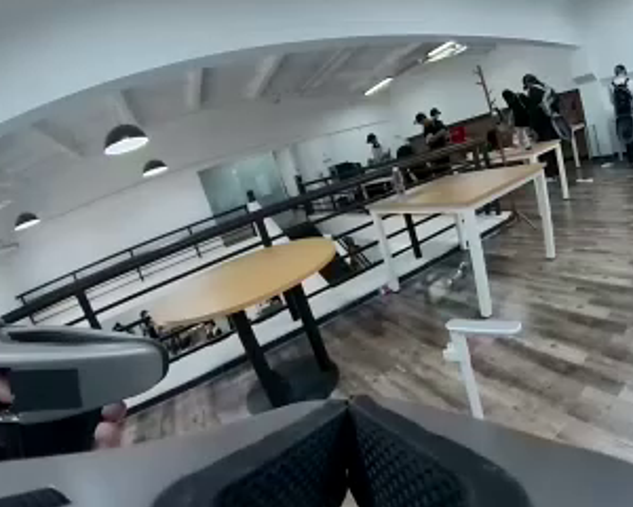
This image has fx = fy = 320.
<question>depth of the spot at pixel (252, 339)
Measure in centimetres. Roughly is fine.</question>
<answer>148</answer>
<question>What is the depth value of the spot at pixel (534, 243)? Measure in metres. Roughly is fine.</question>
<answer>2.40</answer>
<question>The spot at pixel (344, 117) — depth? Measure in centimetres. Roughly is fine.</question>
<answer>587</answer>
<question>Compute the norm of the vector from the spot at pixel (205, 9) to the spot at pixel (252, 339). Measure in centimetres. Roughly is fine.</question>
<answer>226</answer>
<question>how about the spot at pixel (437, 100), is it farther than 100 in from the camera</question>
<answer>yes</answer>
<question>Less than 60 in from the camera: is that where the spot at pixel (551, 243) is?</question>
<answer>no</answer>
